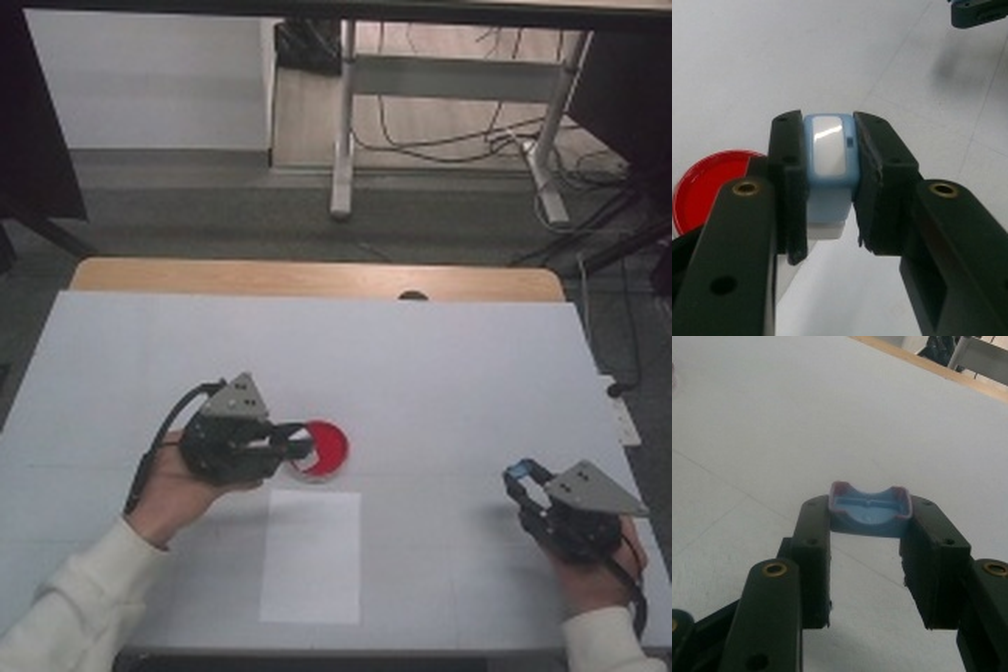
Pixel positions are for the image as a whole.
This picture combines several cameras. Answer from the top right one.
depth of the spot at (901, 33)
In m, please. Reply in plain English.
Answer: 0.355 m from the camera.
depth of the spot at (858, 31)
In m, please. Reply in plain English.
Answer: 0.343 m from the camera.
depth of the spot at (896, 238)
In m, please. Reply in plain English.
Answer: 0.094 m from the camera.
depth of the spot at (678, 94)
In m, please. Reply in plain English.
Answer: 0.252 m from the camera.
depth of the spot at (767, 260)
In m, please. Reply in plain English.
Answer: 0.057 m from the camera.
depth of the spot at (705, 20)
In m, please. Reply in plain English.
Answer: 0.310 m from the camera.
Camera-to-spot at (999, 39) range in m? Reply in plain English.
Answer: It's 0.380 m away.
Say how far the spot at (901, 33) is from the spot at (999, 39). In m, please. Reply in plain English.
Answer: Around 0.111 m.
